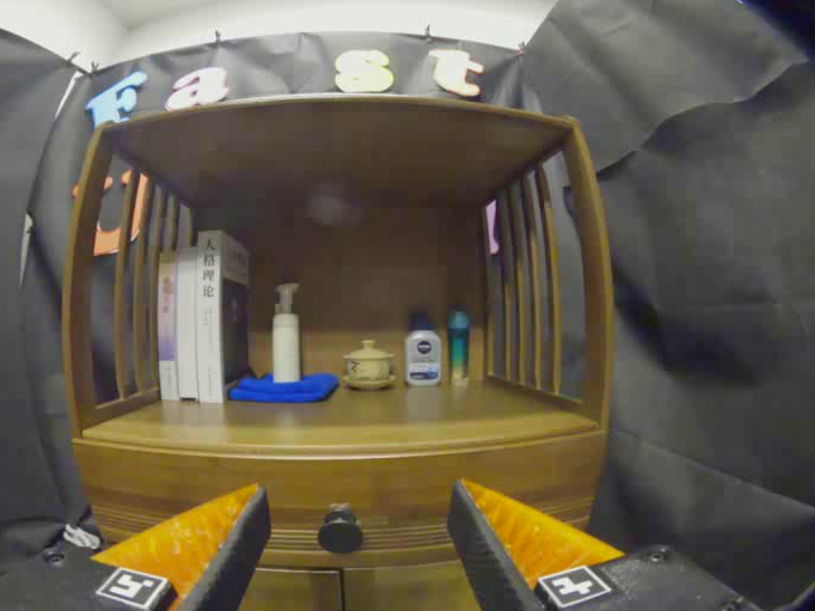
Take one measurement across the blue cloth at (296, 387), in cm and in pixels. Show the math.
Actual size ≈ 14.9 cm
Edge pixels: (231, 389), (334, 387)
Size in pixels = √((334 - 231)² + (389 - 387)²) = 103 px
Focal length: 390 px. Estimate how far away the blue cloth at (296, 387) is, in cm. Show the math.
Distance = focal length × actual size / size in pixels = 390 × 14.9 / 103 = 56.4 cm
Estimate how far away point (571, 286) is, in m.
0.939
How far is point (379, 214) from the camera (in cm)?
67.4
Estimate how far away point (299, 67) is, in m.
0.951
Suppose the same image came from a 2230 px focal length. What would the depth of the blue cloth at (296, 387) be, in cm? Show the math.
Distance = focal length × actual size / size in pixels = 2230 × 14.9 / 103 = 322.6 cm
